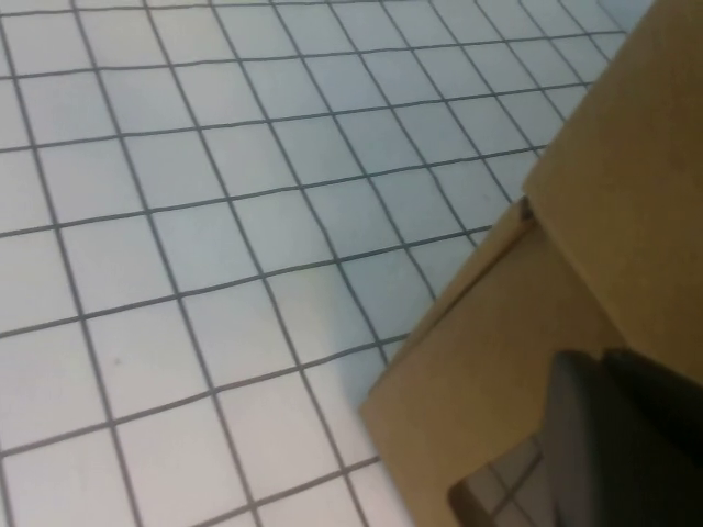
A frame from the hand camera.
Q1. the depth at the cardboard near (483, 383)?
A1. About 0.209 m.

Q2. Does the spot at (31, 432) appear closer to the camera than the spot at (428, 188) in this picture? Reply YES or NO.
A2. YES.

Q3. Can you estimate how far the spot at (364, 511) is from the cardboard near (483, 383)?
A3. About 0.091 m.

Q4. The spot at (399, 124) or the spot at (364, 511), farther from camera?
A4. The spot at (399, 124).

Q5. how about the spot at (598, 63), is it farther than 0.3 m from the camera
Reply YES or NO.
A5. YES.

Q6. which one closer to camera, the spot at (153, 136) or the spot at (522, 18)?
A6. The spot at (153, 136).

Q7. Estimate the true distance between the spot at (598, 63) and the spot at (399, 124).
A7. About 0.201 m.

